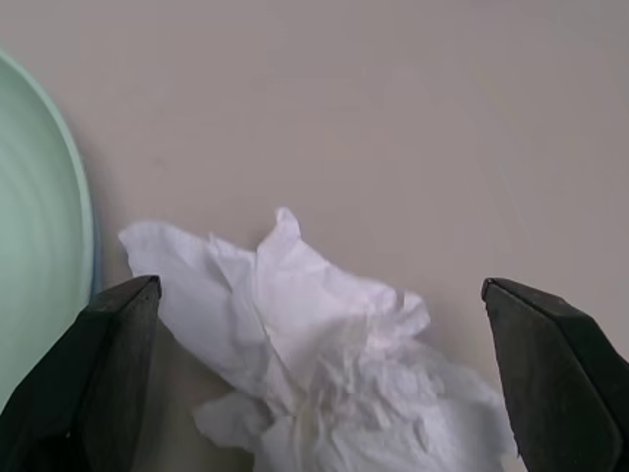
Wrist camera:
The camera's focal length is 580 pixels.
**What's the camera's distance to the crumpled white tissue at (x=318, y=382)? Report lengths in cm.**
12.5 cm

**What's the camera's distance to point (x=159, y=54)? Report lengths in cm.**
20.6 cm

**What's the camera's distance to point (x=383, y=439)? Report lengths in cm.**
11.7 cm

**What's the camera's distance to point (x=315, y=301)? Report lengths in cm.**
14.1 cm

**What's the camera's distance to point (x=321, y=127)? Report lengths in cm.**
19.5 cm

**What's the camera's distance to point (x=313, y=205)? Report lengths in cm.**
18.0 cm

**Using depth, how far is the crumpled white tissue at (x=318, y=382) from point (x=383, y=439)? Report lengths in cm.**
1.8 cm

